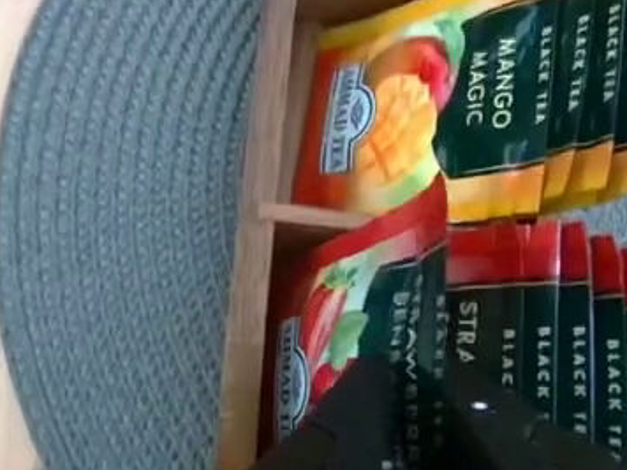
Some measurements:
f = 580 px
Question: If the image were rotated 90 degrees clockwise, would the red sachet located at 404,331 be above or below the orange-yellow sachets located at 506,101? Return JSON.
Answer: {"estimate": "above"}

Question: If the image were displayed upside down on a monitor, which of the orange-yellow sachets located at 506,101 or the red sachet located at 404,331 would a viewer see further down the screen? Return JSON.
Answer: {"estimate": "the orange-yellow sachets"}

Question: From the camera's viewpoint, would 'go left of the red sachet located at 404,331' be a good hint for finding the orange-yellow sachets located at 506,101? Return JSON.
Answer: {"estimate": "no"}

